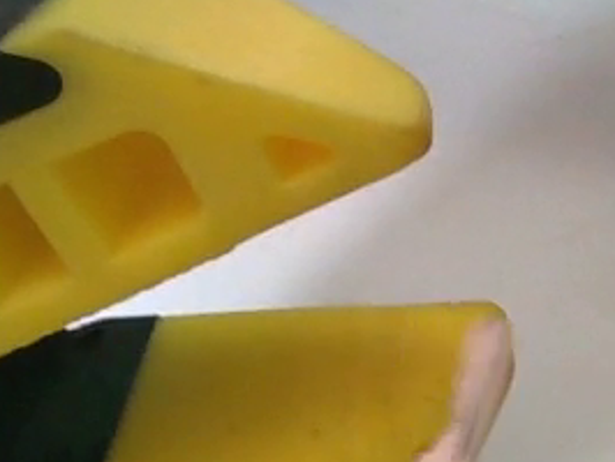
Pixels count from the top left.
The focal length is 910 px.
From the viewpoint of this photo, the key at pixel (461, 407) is 102 millimetres away.
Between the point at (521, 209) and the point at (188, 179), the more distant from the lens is the point at (521, 209).
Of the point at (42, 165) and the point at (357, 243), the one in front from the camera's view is the point at (42, 165).
